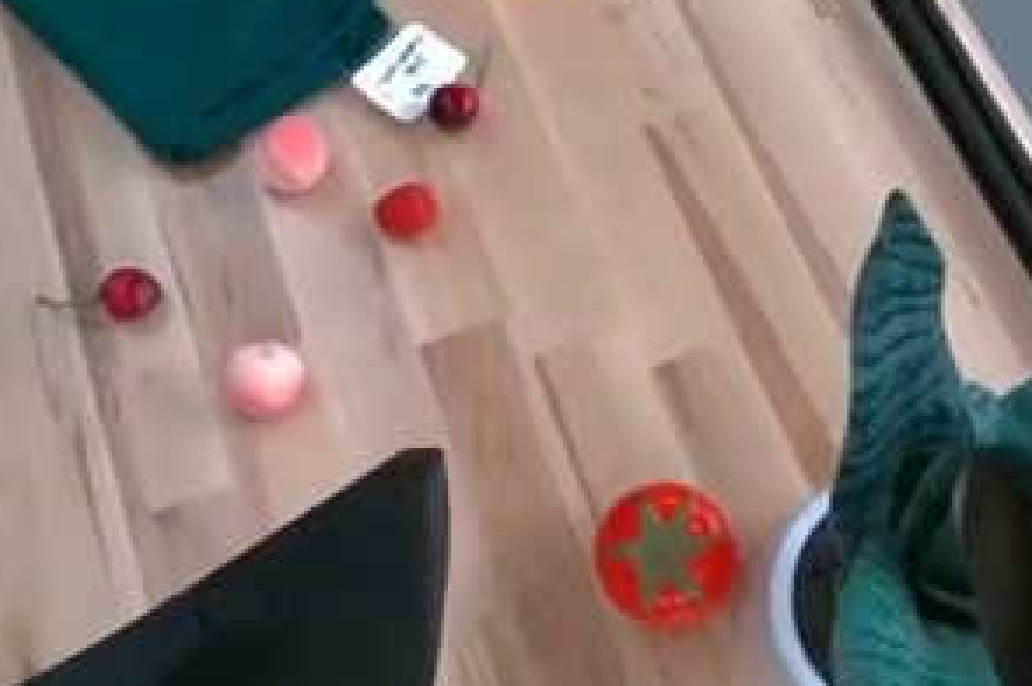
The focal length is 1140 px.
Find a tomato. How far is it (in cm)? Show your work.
Pixel: (666, 554)
Edge pixels: (668, 484), (668, 628)
Size in the image = 628 - 484 = 144 px
Physical size ~ 5.3 cm
Distance from the camera = focal length * physical size / size in the image = 1140 * 5.3 / 144 = 42.0 cm
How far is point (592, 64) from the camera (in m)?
0.56
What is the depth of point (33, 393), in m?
0.47
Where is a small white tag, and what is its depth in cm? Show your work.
Pixel: (418, 64)
Edge pixels: (379, 105), (443, 40)
Size in the image = sqrt((443 - 379)**2 + (105 - 40)**2) = 91 px
Physical size ~ 4.5 cm
Distance from the camera = focal length * physical size / size in the image = 1140 * 4.5 / 91 = 56.4 cm
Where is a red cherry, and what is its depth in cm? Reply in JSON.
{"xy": [407, 204], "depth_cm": 50.0}
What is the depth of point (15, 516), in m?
0.45
